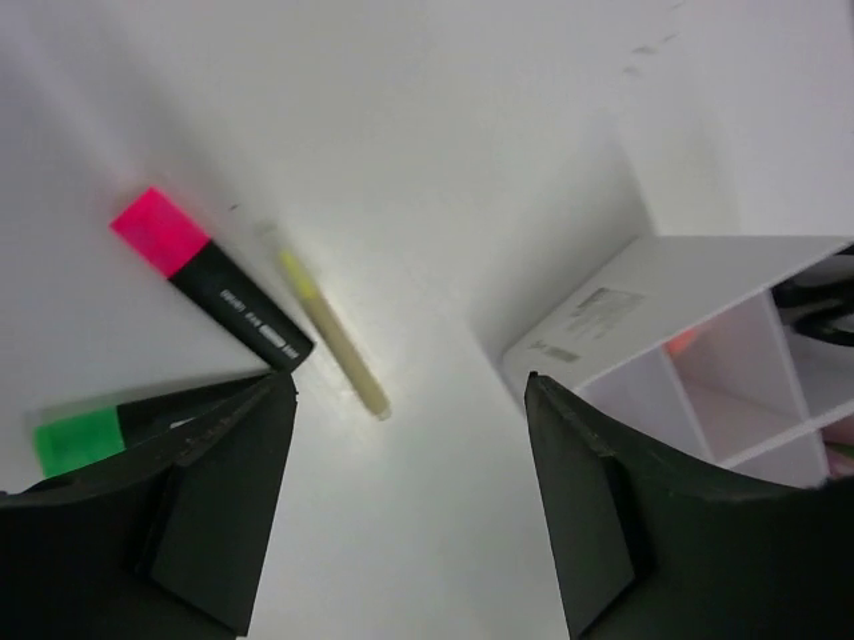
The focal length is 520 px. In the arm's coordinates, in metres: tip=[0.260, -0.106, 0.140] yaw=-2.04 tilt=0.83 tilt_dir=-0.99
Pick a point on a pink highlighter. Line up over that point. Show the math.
Pink highlighter: pixel (215, 274)
Spot straight below the gripper: (293, 316)
Error right in the picture ~ -0.035 m
Error up in the picture ~ 0.024 m
Picture right, in the arm's axes = (cos(yaw), sin(yaw)) = (cos(-2.04), sin(-2.04)) = (-0.452, -0.892)
Picture up, in the arm's axes = (-sin(yaw), cos(yaw)) = (0.892, -0.452)
Move = error right * picture right + error up * picture up = -0.035 * (-0.452, -0.892) + 0.024 * (0.892, -0.452) = (0.037, 0.020) m
New position = tip + move = (0.260, -0.106) + (0.037, 0.020) = (0.297, -0.086) m
Distance to move = sqrt(0.037**2 + 0.020**2) = 0.042 m
Lined up before the move (within 0.02 m)? 0.042 >= 0.02, so no
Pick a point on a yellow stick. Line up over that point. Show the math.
Yellow stick: pixel (335, 335)
Spot straight below the gripper: (293, 316)
Error right in the picture ~ 0.022 m
Error up in the picture ~ -0.012 m
Picture right, in the arm's axes = (cos(yaw), sin(yaw)) = (cos(-2.04), sin(-2.04)) = (-0.452, -0.892)
Picture up, in the arm's axes = (-sin(yaw), cos(yaw)) = (0.892, -0.452)
Move = error right * picture right + error up * picture up = 0.022 * (-0.452, -0.892) + (-0.012) * (0.892, -0.452) = (-0.021, -0.014) m
New position = tip + move = (0.260, -0.106) + (-0.021, -0.014) = (0.239, -0.120) m
Distance to move = sqrt((-0.021)**2 + (-0.014)**2) = 0.025 m
Lined up before the move (within 0.02 m)? 0.025 >= 0.02, so no
